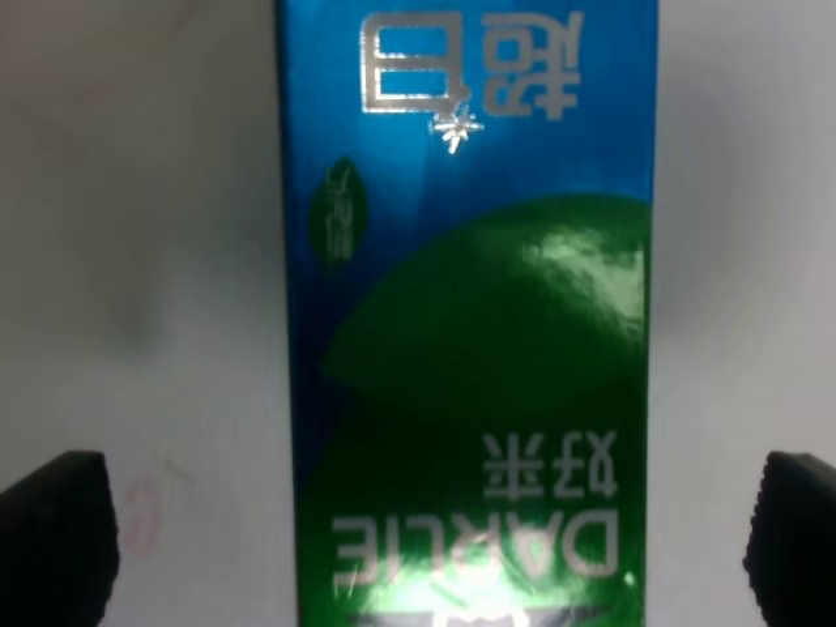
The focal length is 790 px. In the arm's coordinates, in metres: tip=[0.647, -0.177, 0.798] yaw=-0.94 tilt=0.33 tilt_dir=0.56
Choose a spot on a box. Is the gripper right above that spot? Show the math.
Box: pixel (469, 327)
Where the gripper would land: (437, 511)
Offset right in the image ≈ 0.004 m
Offset up in the image ≈ 0.028 m
Image right, in the arm's axes = (cos(yaw), sin(yaw)) = (cos(-0.94), sin(-0.94)) = (0.590, -0.808)
Image up, in the arm's axes = (-sin(yaw), cos(yaw)) = (0.808, 0.590)
Move = offset right × image right + offset up × image up = 0.004 × (0.590, -0.808) + 0.028 × (0.808, 0.590) = (0.025, 0.013) m
Target = tip + move = (0.647, -0.177) + (0.025, 0.013) = (0.672, -0.164) m
Distance to move = √(0.025² + 0.013²) = 0.028 m
Lined up (within 0.02 m)? 0.028 ≥ 0.02, so no
